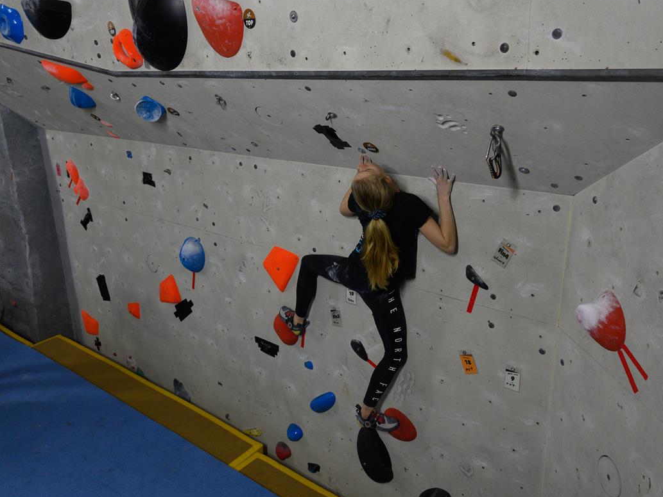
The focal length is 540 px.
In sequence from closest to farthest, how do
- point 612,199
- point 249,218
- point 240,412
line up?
point 612,199 < point 249,218 < point 240,412

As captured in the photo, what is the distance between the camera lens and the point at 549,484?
198 centimetres

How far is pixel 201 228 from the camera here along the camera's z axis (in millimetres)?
3056

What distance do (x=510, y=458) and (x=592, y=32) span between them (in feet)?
5.32

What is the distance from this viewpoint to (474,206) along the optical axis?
1.91m

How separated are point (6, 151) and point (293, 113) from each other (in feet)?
9.48

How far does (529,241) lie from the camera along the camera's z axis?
5.97 feet

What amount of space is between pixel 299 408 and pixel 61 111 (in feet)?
7.56

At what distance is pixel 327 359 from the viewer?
266 cm

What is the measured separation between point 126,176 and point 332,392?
1892 millimetres

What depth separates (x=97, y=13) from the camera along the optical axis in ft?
7.10

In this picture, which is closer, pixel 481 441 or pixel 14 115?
pixel 481 441

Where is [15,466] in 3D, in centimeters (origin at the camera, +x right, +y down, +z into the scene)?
(-169, 117, 293)

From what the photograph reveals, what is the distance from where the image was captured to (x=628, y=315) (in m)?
1.47

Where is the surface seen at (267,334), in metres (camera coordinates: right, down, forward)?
(-0.35, 0.47, 2.92)

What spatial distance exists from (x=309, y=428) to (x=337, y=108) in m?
1.81

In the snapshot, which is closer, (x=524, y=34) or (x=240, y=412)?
(x=524, y=34)

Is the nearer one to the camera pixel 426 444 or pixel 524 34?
pixel 524 34

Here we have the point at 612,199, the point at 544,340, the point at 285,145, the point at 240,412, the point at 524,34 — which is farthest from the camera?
the point at 240,412

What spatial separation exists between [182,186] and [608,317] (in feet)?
7.60

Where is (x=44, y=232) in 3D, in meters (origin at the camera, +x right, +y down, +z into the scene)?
(-2.20, -0.12, 4.18)

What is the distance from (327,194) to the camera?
7.79 feet

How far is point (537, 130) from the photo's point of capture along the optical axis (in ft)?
4.74
